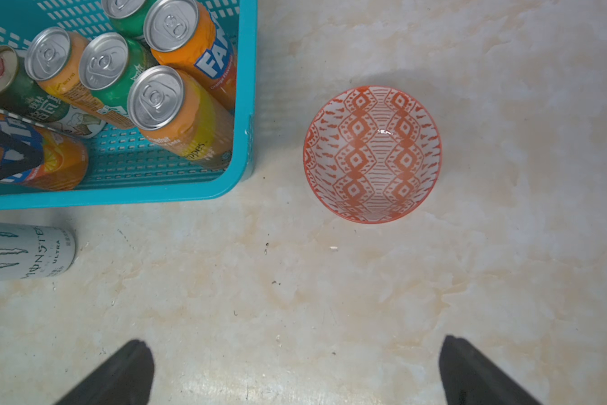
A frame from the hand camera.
Question: How far forward of the tool tip is the basket at pixel (249, 70), along the tool axis? Roughly is fine.
Answer: 19 cm

Question: how do i move the hand so it points straight at the basket at pixel (249, 70), left/right and up/down
Roughly is fine.
Answer: 4 cm left and 4 cm up

